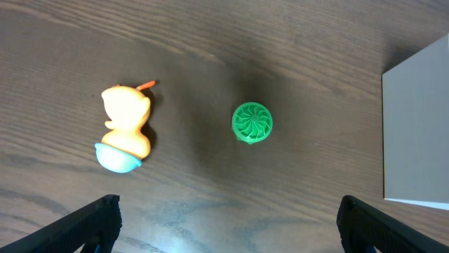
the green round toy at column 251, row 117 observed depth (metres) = 0.285
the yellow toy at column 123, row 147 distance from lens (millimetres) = 251
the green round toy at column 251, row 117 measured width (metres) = 0.051
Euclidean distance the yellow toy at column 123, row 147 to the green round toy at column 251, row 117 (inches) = 6.0
